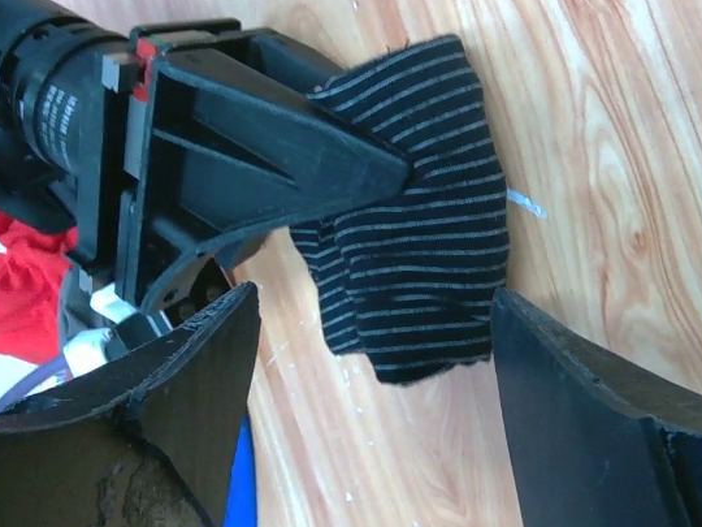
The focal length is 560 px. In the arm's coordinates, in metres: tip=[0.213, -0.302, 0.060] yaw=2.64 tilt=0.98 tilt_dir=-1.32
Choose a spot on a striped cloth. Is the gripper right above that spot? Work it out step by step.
Striped cloth: at (406, 258)
Where the gripper would land: (427, 280)
Error right in the picture ≈ -0.006 m
Error up in the picture ≈ 0.006 m
Picture right, in the arm's axes = (cos(yaw), sin(yaw)) = (cos(2.64), sin(2.64)) = (-0.877, 0.481)
Picture up, in the arm's axes = (-sin(yaw), cos(yaw)) = (-0.481, -0.877)
Move = error right · picture right + error up · picture up = -0.006 · (-0.877, 0.481) + 0.006 · (-0.481, -0.877) = (0.002, -0.008) m
Target = tip + move = (0.213, -0.302) + (0.002, -0.008) = (0.215, -0.310) m
Length of the move = √(0.002² + (-0.008)²) = 0.008 m
Lined up (within 0.02 m)? 0.008 < 0.02, so yes
